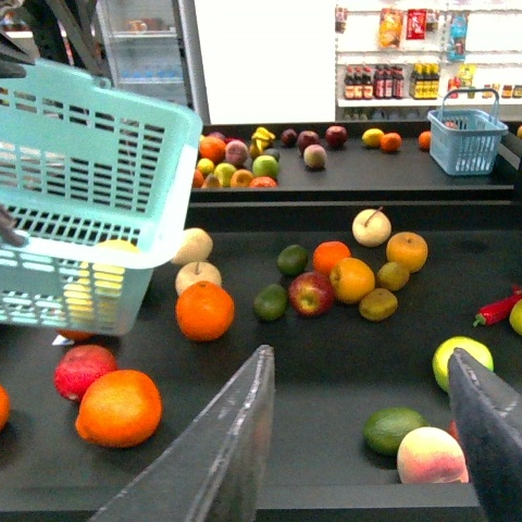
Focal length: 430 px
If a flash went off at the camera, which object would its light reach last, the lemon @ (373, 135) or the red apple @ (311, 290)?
the lemon

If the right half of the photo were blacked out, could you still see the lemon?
no

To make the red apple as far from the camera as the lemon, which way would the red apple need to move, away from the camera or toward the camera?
away from the camera

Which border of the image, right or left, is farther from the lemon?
left

